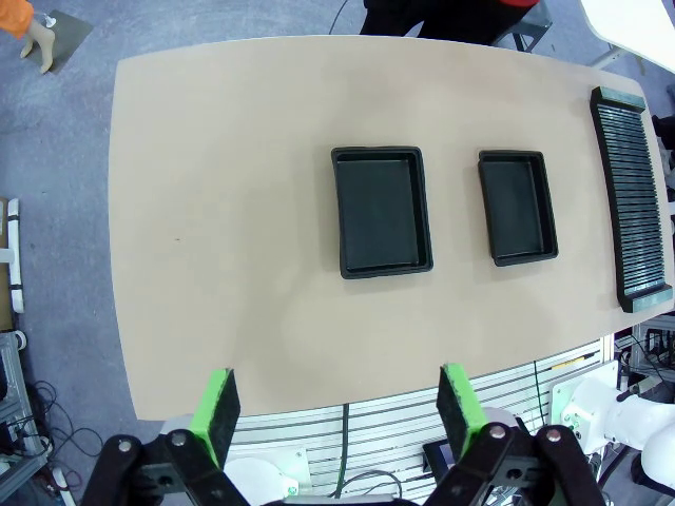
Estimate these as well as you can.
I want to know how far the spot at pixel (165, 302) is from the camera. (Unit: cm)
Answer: approximately 52.0 centimetres
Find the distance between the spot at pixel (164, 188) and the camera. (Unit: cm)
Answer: approximately 52.1 centimetres
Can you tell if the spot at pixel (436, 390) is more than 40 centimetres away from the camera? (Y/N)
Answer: Y
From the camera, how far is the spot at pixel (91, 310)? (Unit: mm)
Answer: approximately 1298 millimetres
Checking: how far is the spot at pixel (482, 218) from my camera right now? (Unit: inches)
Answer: approximately 23.6 inches
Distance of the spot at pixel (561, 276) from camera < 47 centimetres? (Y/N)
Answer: N
